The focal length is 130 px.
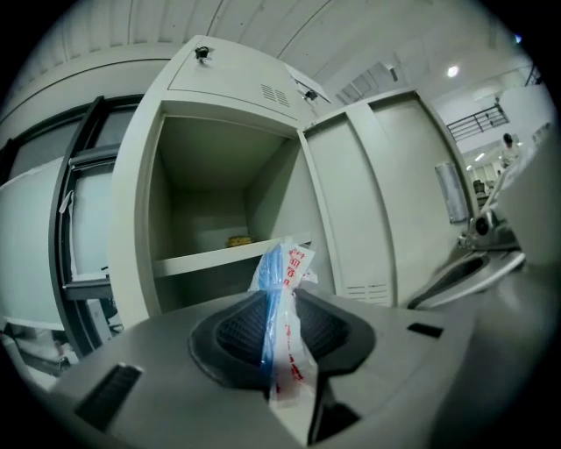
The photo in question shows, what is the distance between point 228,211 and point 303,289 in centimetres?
49.3

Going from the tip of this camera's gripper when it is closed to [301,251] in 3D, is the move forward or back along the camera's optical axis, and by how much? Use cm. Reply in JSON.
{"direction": "forward", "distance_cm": 2.3}

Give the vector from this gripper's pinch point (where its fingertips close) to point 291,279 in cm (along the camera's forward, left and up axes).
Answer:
(0.7, -0.3, 0.2)

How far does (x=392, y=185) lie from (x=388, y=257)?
11.0 centimetres

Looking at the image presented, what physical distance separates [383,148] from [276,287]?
9.66 inches

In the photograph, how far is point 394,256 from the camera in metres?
0.16

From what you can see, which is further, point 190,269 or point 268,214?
point 268,214

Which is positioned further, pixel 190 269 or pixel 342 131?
pixel 342 131

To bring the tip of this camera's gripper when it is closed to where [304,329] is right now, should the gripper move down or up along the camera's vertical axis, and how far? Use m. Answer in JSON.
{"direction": "down", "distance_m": 0.038}

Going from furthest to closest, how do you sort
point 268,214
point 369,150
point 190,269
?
1. point 268,214
2. point 369,150
3. point 190,269

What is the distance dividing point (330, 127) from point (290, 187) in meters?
0.15

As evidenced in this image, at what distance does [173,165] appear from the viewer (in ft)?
0.84

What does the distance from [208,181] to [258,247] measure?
0.34 metres

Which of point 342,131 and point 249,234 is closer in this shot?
point 342,131

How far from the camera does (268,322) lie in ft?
0.34

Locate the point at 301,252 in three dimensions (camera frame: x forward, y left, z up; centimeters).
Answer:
(13.2, -2.3, -2.8)

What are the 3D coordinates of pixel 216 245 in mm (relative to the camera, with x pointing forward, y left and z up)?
(480, 246, -83)

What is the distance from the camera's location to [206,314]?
0.06 meters

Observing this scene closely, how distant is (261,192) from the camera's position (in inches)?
16.90

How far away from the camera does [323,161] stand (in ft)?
0.74

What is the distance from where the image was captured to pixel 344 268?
0.21m

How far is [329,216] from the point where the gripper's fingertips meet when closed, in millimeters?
156

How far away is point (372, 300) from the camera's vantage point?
183 millimetres

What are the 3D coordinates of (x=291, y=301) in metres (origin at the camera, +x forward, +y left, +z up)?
(0.109, -0.011, -0.069)

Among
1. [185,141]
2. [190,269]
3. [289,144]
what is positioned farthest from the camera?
[289,144]

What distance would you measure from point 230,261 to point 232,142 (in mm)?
231

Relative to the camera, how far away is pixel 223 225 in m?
0.51
